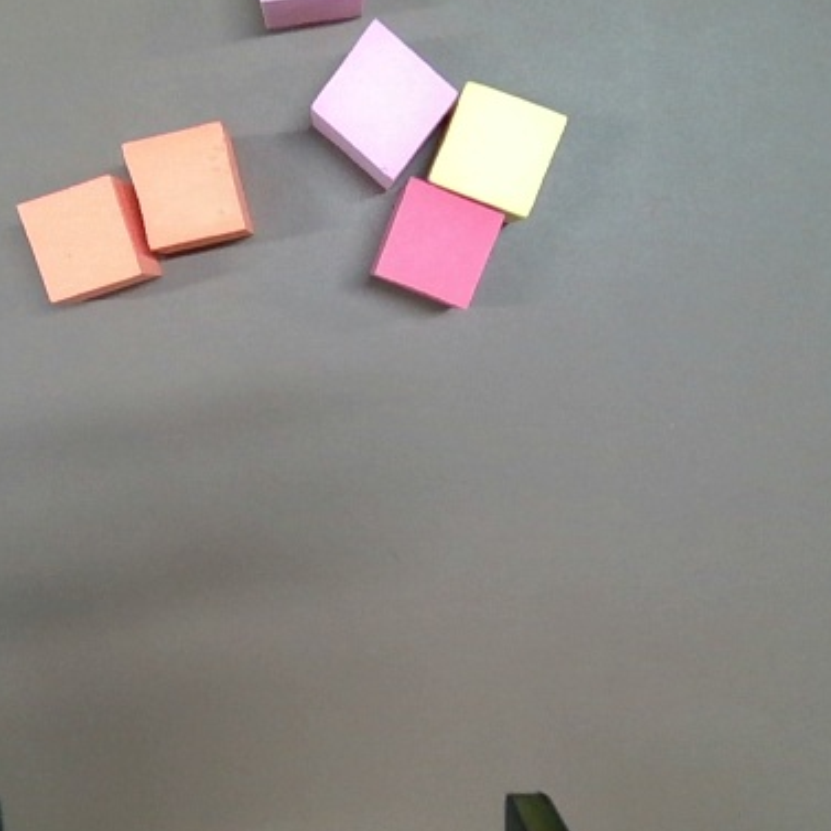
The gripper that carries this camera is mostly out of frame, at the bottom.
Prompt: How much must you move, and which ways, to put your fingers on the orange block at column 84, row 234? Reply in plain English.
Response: 12 cm to the left, 18 cm up and 37 cm forward, relative to the hand.

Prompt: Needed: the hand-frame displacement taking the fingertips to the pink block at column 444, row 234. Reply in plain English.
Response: Approximately 9 cm to the right, 17 cm up and 36 cm forward.

